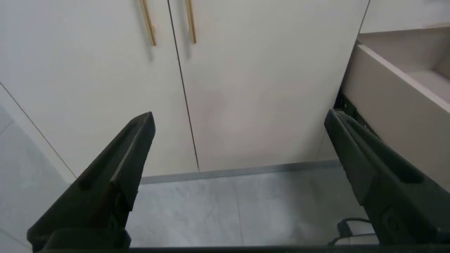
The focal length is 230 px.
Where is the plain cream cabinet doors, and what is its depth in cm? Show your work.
Location: (267, 83)
Edge pixels: (185, 85), (339, 85)
Span in pixels = 339 - 185 = 154 px
Actual span ~ 39.0 cm
Depth = focal length * actual span / span in pixels = 230 * 39.0 / 154 = 58.2 cm
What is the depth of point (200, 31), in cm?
46.4
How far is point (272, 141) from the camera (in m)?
0.706
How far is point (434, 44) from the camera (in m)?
0.626
